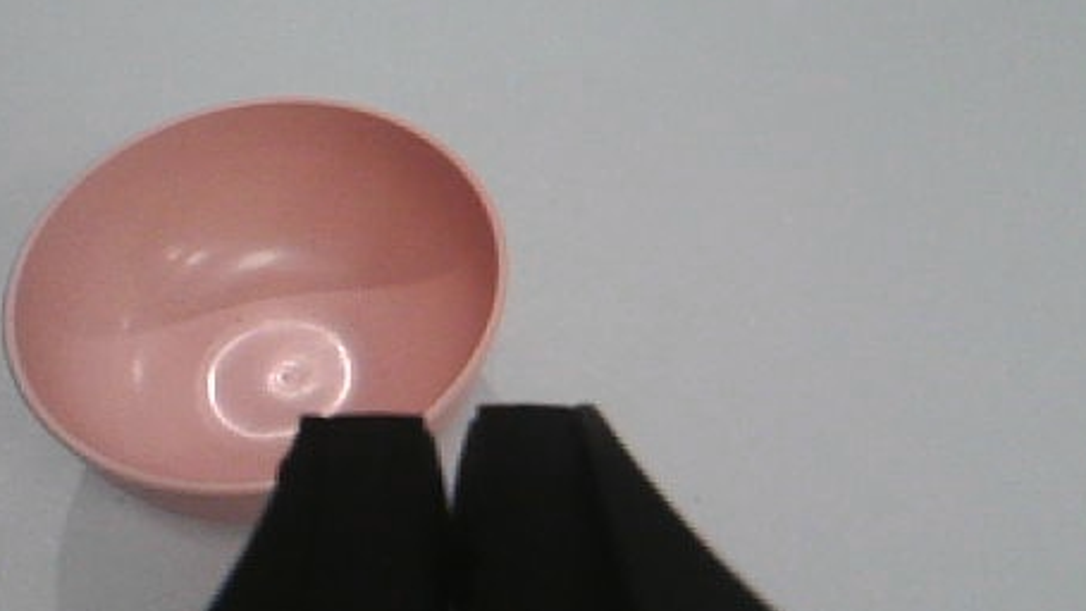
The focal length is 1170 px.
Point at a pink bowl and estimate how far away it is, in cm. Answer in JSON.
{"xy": [268, 266], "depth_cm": 37.2}
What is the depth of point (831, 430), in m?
0.346
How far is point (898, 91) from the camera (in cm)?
44.3
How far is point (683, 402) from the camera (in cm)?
35.4
